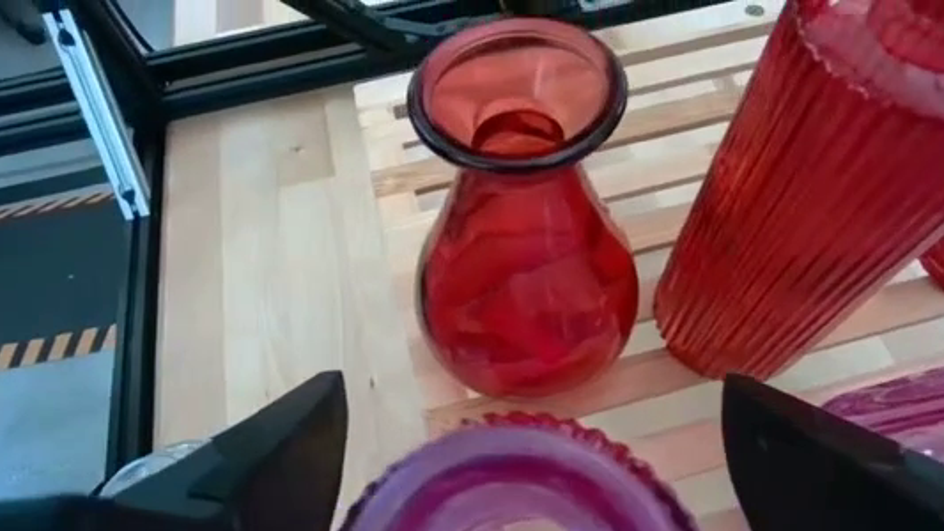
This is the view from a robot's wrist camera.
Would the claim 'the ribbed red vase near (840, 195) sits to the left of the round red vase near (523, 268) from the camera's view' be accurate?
no
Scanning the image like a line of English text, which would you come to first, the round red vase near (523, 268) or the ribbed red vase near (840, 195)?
the round red vase
